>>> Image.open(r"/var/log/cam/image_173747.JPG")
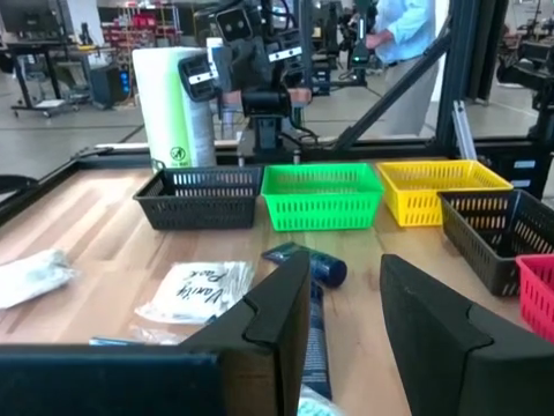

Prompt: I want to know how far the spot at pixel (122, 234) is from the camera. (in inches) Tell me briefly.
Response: Approximately 20.1 inches.

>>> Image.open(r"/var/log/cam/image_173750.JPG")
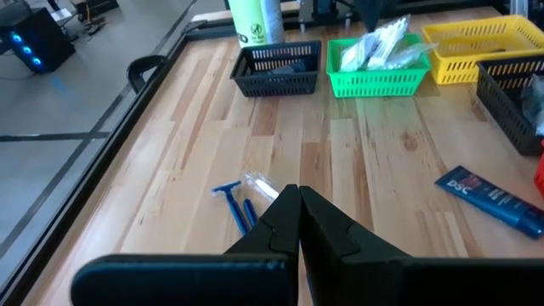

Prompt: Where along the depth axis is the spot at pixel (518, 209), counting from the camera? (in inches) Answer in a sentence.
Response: Its depth is about 10.7 inches.

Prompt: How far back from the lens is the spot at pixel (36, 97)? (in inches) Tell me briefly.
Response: Around 102.8 inches.

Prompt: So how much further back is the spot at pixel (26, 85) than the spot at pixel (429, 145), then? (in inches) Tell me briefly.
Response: Approximately 96.2 inches.

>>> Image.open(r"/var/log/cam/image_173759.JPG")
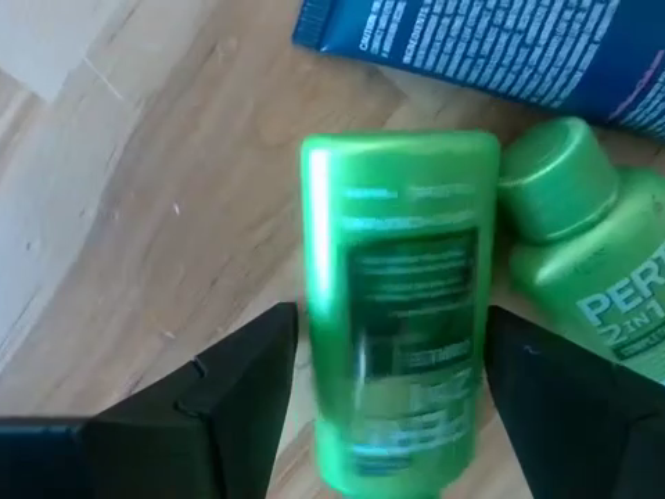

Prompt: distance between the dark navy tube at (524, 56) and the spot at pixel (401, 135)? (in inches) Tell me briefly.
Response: Around 1.1 inches, point to point.

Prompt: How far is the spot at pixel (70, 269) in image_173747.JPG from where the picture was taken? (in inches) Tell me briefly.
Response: About 16.6 inches.

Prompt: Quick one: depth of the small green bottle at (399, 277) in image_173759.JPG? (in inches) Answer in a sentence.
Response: It's about 2.9 inches away.

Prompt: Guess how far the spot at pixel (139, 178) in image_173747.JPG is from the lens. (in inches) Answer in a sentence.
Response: It's 27.9 inches away.

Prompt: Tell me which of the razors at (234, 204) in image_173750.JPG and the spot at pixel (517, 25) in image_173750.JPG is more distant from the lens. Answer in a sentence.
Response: The spot at pixel (517, 25) in image_173750.JPG is farther.

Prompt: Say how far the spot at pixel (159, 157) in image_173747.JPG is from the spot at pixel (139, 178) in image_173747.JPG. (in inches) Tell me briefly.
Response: 3.2 inches or so.

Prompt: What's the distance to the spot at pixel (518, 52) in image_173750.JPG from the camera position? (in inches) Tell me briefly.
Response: 15.2 inches, roughly.

